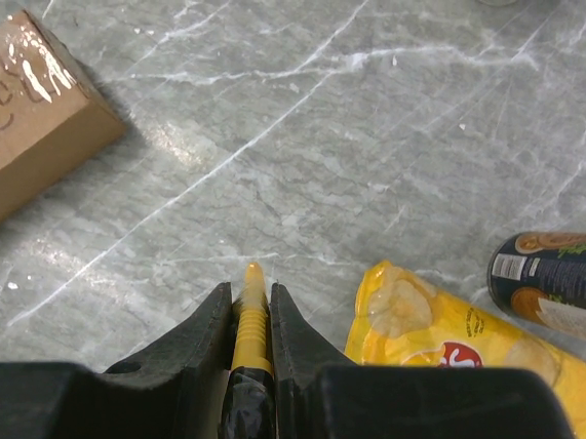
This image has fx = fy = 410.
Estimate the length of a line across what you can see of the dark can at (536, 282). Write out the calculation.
Physical size ≈ 6.8 cm
Edge pixels: (536, 232), (536, 322)
Apparent size = 322 - 232 = 90 px
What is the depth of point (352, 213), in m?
0.329
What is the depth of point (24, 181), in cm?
28.3
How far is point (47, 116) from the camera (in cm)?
24.7
